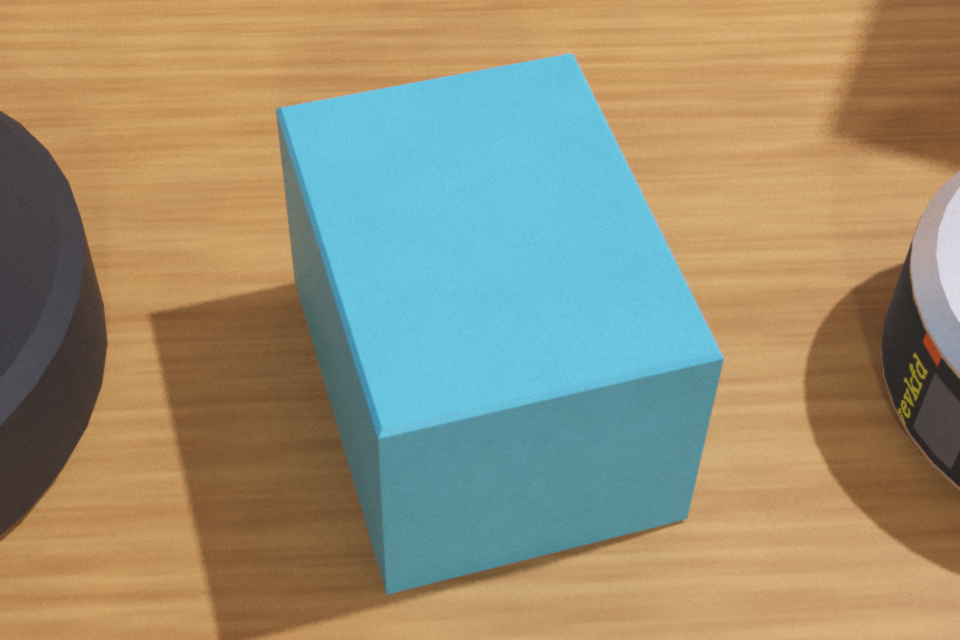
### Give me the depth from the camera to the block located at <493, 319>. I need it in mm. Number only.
269

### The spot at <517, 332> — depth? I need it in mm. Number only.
268

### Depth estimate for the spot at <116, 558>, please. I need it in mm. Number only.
299

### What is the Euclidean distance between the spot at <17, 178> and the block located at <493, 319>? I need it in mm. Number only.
107

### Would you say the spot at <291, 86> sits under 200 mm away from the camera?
No.

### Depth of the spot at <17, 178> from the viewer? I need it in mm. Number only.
312

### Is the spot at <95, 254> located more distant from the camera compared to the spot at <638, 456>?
Yes.

